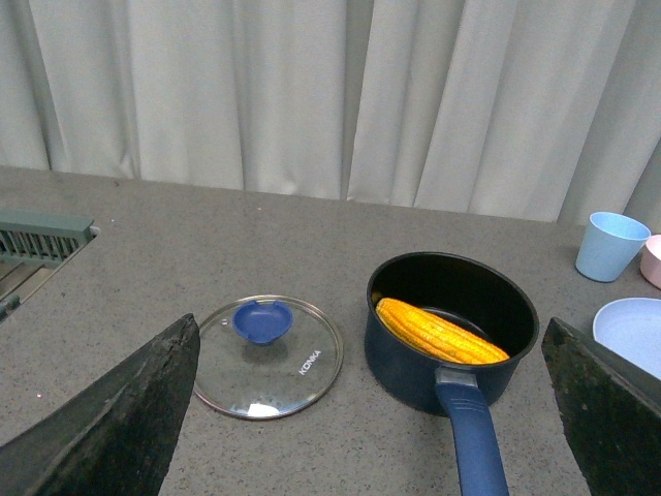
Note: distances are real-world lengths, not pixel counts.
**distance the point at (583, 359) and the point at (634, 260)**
28.2in

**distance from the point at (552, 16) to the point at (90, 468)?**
28.6in

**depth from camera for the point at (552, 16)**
22.8in

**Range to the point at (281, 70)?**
25.7in

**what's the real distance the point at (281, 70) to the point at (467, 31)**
11.1in

